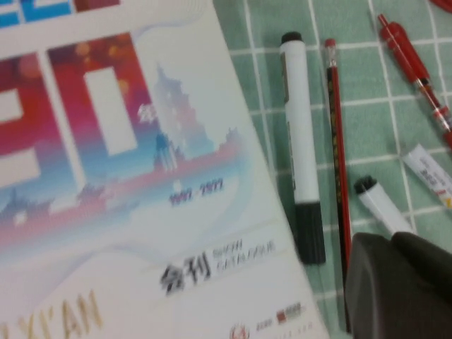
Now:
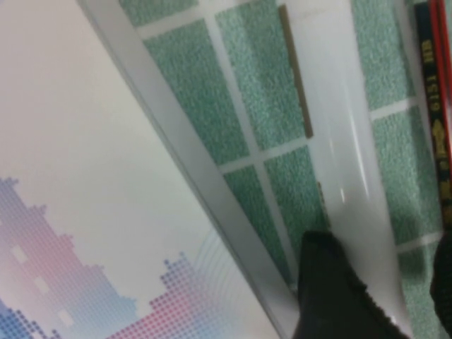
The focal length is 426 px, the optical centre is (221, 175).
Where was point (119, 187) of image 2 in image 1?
[218, 96]
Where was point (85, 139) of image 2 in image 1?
[210, 75]
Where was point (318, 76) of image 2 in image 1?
[292, 85]
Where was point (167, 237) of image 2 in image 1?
[231, 120]
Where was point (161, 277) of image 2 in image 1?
[226, 134]
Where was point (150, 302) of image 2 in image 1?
[219, 145]
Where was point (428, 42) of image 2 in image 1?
[330, 82]
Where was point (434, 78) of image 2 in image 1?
[333, 97]
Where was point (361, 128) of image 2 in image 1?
[305, 108]
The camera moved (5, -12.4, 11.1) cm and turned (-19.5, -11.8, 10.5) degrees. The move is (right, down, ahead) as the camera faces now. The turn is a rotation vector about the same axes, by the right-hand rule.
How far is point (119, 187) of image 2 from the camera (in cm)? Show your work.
In image 1: (218, 96)
Lens distortion: small
With the camera's turn undone = (218, 96) rotated by (19.5, 11.8, -10.5) degrees = (281, -80)
Parallax in y = -80 - 187 = -267 px
Pixels from centre = -80 - 175 = -255 px
Depth = (focal length × move down - pixels from centre × move ahead) / parallax = (426 × (-12.4) - (-255) × 11.1) / (-267) = (-5282.4 - (-2830.5)) / (-267) = -2451.9 / (-267) = 9.2 cm
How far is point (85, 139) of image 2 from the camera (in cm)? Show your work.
In image 1: (210, 75)
Lens distortion: small
With the camera's turn undone = (210, 75) rotated by (19.5, 11.8, -10.5) degrees = (268, -105)
Parallax in y = -105 - 139 = -244 px
Pixels from centre = -105 - 175 = -280 px
Depth = (focal length × move down - pixels from centre × move ahead) / parallax = (426 × (-12.4) - (-280) × 11.1) / (-244) = (-5282.4 - (-3108)) / (-244) = -2174.4 / (-244) = 8.9 cm
